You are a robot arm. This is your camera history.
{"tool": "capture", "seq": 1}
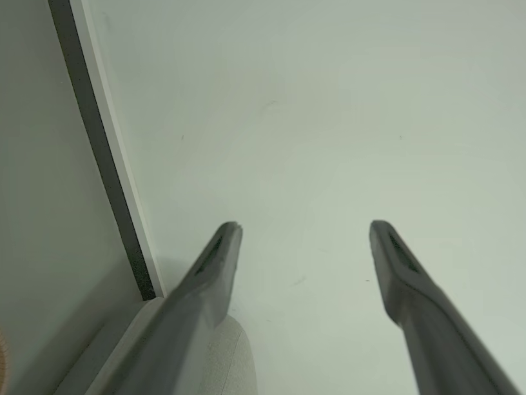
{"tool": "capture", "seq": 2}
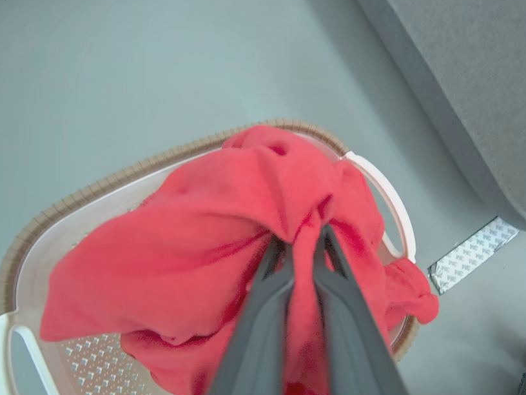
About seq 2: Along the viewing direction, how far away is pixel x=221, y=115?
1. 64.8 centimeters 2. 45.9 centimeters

2

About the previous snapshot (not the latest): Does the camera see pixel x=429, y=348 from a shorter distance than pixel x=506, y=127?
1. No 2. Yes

2

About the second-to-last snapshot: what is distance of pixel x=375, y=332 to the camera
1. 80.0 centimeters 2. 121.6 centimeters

1

